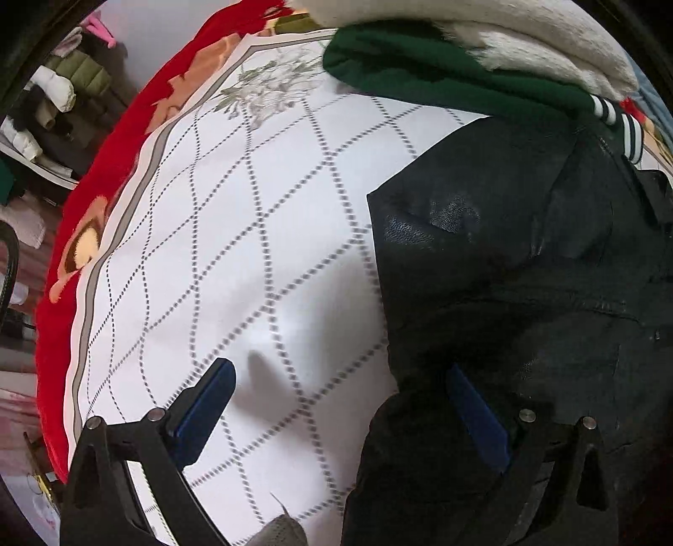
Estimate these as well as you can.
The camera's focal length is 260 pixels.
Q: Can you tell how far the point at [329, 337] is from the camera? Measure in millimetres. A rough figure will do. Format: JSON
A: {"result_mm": 115}
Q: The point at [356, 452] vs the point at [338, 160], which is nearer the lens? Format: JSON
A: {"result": "point at [356, 452]"}
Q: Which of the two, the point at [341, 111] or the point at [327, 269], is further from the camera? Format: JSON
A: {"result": "point at [341, 111]"}
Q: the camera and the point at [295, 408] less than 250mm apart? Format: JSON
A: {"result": true}
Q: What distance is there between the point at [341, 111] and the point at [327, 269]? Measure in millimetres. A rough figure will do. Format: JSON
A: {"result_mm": 120}
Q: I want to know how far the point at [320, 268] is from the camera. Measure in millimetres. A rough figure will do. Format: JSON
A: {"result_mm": 123}
